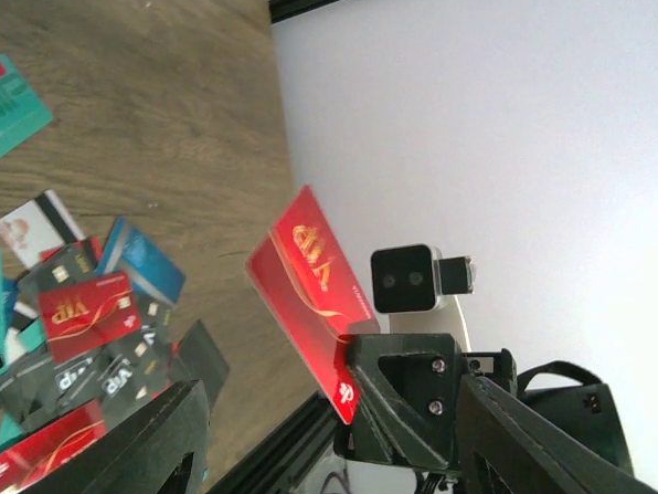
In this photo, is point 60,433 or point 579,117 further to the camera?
point 579,117

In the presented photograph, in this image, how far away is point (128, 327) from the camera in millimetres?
386

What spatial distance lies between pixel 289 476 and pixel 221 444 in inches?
6.54

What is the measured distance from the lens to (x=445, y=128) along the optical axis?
716 millimetres

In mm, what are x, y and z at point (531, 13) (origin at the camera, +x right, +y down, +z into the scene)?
(313, -360, 659)

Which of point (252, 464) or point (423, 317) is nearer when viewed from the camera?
point (423, 317)

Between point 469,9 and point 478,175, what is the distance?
0.879 ft

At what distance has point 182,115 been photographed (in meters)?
0.501

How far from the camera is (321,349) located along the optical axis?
0.548 ft

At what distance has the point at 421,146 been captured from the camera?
732 millimetres

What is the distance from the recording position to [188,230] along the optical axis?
48.5 cm

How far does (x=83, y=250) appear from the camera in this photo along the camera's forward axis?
35.8cm

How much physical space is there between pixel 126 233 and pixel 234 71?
0.325 m

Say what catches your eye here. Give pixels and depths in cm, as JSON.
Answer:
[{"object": "red card", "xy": [309, 286], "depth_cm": 16.7}]

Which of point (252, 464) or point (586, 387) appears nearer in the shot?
point (586, 387)

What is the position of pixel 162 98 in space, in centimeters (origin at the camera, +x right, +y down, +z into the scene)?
(-18.3, -16.3, 47.2)

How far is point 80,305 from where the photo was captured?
34.5 cm

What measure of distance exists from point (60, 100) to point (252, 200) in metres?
0.292
